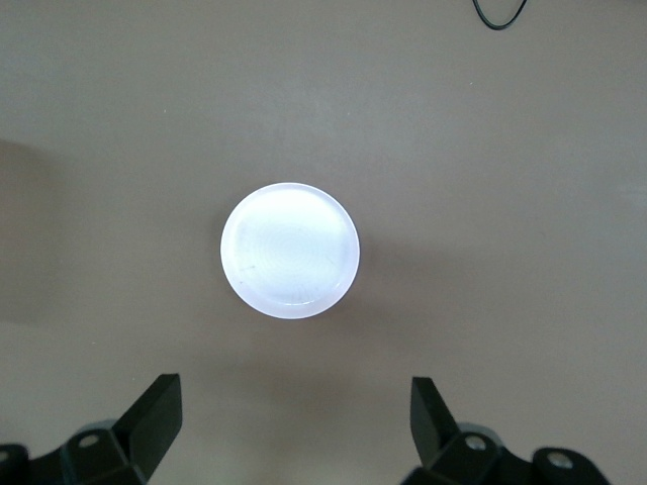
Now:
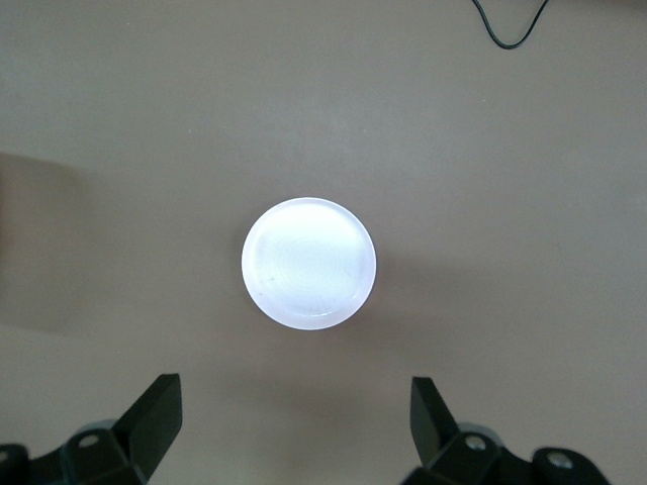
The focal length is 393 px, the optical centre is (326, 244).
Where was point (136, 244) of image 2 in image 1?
[110, 230]
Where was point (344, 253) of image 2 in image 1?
[327, 240]
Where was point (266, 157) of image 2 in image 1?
[246, 140]
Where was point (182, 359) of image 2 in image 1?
[162, 350]
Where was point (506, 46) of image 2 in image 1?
[496, 27]
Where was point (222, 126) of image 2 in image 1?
[199, 107]
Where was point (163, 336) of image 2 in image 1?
[140, 327]
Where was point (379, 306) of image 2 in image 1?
[363, 294]
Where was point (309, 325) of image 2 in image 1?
[292, 314]
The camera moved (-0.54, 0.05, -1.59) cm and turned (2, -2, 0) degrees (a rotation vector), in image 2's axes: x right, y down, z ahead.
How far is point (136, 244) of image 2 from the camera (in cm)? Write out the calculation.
Match in image 1: (110, 230)
Lens distortion: small
With the camera's turn undone = (110, 230) rotated by (-2, 2, 0) degrees = (128, 244)
Disparity in x = 128 − 136 = -8 px, too small to triangulate
Depth by eye ≈ 57.0 cm
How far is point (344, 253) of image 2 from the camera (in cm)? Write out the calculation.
Match in image 1: (327, 240)
Lens distortion: small
With the camera's turn undone = (327, 240) rotated by (-2, 2, 0) degrees = (341, 254)
Disparity in x = 341 − 344 = -3 px, too small to triangulate
Depth by eye ≈ 54.8 cm
